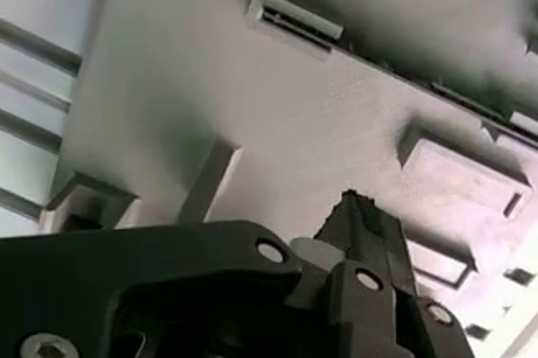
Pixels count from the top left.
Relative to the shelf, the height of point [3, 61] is 0.0 centimetres.
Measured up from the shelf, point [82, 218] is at 1.7 centimetres.
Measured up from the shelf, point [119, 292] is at 21.3 centimetres.
